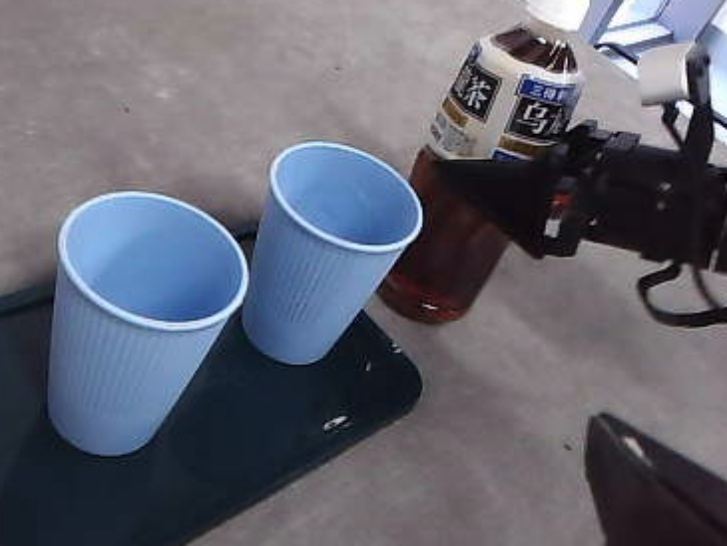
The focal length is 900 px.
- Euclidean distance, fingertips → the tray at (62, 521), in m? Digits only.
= 0.31
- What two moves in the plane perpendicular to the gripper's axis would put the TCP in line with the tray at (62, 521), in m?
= left: 0.10, down: 0.19
